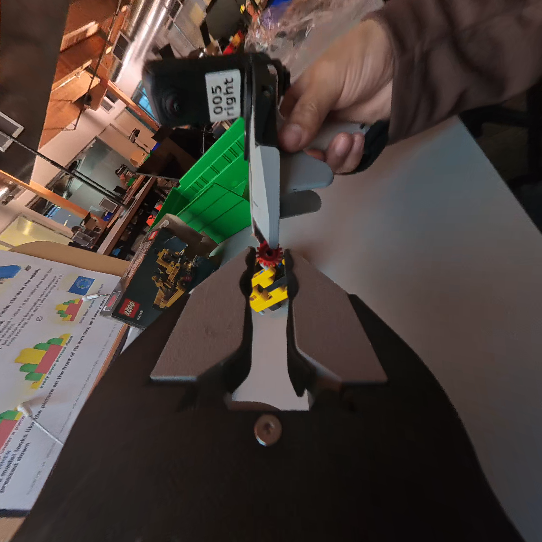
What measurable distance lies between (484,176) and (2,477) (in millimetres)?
545

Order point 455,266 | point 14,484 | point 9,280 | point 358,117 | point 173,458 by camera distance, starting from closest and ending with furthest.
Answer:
point 173,458, point 455,266, point 358,117, point 14,484, point 9,280

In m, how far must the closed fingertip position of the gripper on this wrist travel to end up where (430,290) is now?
0.123

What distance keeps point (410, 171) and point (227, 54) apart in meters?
0.201

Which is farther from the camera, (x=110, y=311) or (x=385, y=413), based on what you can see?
(x=110, y=311)

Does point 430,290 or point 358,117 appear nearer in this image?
point 430,290

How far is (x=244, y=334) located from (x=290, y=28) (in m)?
0.731

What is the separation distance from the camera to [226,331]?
3.06 inches

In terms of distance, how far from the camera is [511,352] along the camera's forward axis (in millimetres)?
126

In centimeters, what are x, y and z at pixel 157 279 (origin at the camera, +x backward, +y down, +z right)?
(-33.1, 1.3, -16.6)

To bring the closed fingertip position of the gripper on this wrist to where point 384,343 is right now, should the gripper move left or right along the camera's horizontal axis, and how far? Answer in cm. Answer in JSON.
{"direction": "right", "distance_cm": 3.7}

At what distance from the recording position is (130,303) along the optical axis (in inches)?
11.78

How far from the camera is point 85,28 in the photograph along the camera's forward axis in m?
4.524

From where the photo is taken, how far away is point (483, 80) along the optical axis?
180 millimetres

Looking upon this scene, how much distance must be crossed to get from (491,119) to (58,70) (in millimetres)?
7398

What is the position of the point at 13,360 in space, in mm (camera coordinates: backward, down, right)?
(-291, 114, -329)

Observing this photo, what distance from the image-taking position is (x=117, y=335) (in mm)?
346

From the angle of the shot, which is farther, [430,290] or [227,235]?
[227,235]

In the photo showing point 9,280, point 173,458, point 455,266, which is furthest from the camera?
point 9,280

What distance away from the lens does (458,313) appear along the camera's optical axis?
0.492 ft

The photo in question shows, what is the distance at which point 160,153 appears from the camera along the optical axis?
86.1 cm

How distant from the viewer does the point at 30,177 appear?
4652 millimetres

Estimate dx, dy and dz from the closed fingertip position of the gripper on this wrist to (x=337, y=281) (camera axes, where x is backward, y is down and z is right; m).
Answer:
(-0.076, 0.025, 0.067)

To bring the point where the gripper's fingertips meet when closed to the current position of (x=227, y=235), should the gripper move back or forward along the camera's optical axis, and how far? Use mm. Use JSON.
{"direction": "forward", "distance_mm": 298}

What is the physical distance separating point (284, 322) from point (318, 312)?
167mm

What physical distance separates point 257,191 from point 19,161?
21.378ft

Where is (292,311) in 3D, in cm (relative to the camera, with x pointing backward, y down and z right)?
(-8.6, 1.5, 0.8)
